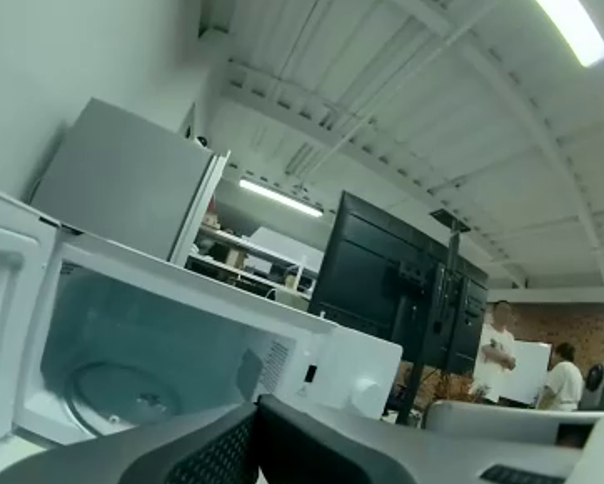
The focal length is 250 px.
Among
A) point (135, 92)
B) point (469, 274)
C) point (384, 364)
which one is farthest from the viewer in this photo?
point (469, 274)

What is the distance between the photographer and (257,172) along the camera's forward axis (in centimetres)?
370.8

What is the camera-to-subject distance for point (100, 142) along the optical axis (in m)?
0.67

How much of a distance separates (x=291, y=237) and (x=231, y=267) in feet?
3.96

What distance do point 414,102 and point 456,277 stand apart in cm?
155.5

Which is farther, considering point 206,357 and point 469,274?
point 469,274

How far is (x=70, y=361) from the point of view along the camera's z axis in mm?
271

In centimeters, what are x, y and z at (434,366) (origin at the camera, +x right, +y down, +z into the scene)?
(69.6, 60.4, 114.9)

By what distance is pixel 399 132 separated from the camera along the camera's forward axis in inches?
94.99

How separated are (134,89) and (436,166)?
2.78 metres

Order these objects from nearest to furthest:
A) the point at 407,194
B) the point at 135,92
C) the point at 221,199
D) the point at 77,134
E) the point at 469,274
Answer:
the point at 77,134, the point at 135,92, the point at 469,274, the point at 407,194, the point at 221,199

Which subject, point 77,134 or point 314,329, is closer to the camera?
point 314,329

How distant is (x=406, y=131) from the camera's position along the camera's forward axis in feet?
7.76

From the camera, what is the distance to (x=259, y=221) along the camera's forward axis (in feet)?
12.99

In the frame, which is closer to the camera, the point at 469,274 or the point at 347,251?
the point at 347,251

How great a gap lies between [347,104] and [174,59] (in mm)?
1508

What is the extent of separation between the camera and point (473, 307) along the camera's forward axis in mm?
1414

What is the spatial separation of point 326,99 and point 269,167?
1.44 metres

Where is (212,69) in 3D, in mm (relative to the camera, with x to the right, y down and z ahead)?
(-627, -1355, 1709)

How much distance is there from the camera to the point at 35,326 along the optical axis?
0.16 meters

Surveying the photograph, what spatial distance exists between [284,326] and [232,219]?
377.5 centimetres

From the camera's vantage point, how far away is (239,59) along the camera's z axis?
6.625ft

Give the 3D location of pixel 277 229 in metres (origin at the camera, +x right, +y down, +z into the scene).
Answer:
(-0.378, -0.203, 4.007)
